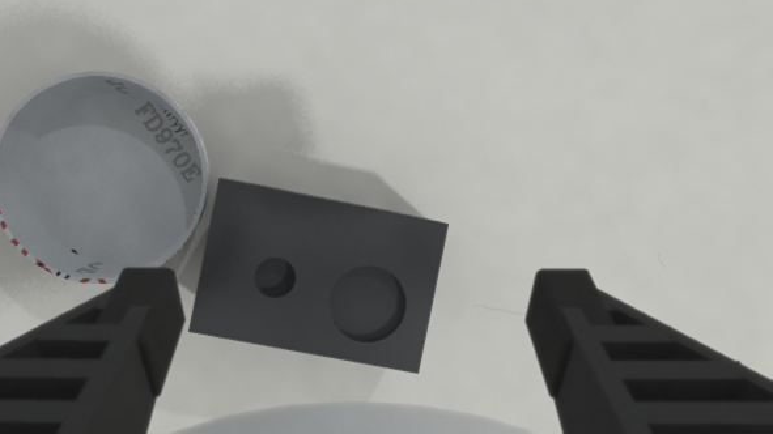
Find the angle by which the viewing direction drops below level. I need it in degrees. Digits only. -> 83
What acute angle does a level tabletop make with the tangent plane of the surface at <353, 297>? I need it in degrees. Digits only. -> 0
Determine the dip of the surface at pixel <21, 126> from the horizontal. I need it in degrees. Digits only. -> 82
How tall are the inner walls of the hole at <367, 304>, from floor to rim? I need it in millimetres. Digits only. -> 4
